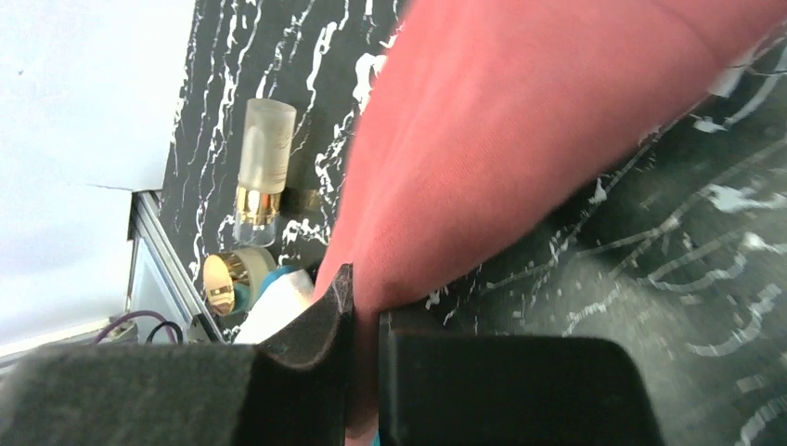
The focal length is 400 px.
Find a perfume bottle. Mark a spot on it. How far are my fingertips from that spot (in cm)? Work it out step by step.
Where the fingertips would meet: at (372, 275), depth ≈ 14.9 cm
Perfume bottle: at (269, 127), depth ≈ 30.9 cm
Ahead = object depth - fingertip depth = 30.9 - 14.9 = 16.0 cm
Right of the fingertips ≈ -8.8 cm
Down from the fingertips ≈ -9.4 cm
Straight-line distance = √(ahead² + right² + down²) = √(16.0² + (-8.8)² + (-9.4)²) = 20.5 cm
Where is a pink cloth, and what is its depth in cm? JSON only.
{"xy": [525, 85], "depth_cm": 15.2}
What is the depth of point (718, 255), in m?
0.158
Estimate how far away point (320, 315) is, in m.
0.094
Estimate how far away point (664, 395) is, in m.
0.178
